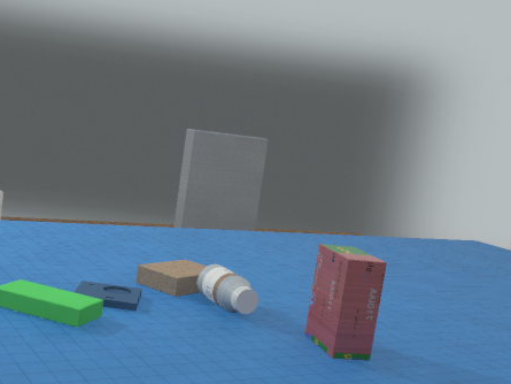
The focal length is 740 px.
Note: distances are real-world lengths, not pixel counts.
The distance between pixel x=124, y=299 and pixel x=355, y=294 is 259 mm.
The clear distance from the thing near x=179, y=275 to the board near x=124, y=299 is 38 mm.
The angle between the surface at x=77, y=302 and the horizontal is 1°.
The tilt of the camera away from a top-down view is 84°.
